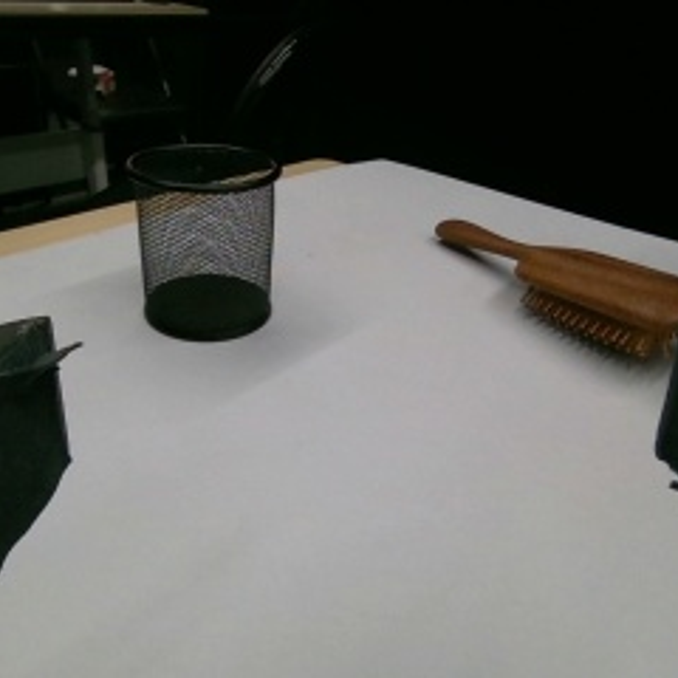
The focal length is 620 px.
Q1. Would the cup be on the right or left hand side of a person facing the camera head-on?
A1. right

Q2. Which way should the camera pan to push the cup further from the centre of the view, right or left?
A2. right

